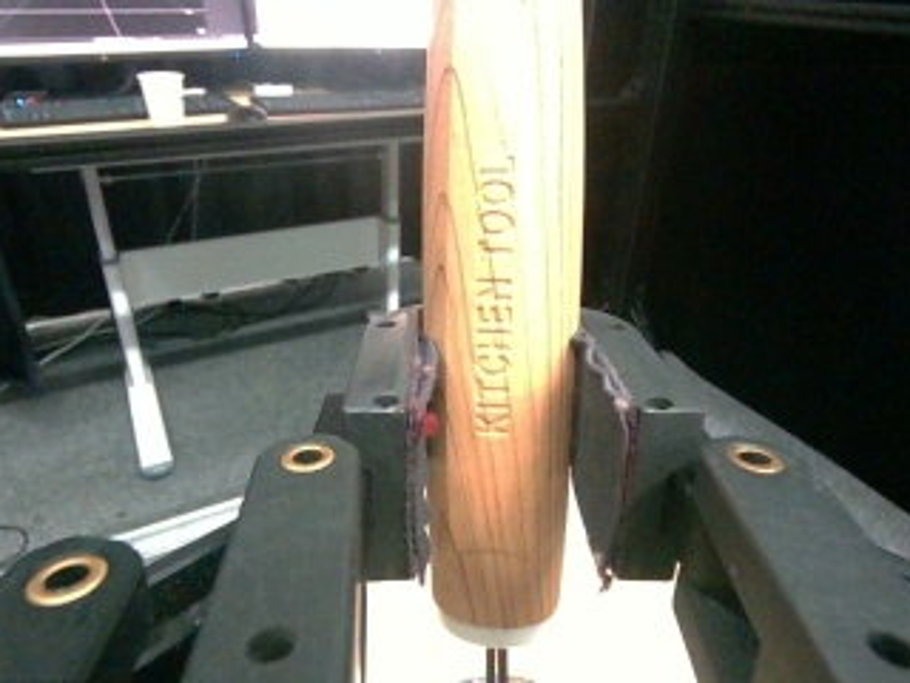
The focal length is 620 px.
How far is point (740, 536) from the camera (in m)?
0.062
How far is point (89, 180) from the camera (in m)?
1.268
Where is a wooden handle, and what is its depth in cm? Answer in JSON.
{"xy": [507, 52], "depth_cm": 8.7}
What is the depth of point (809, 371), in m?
1.361
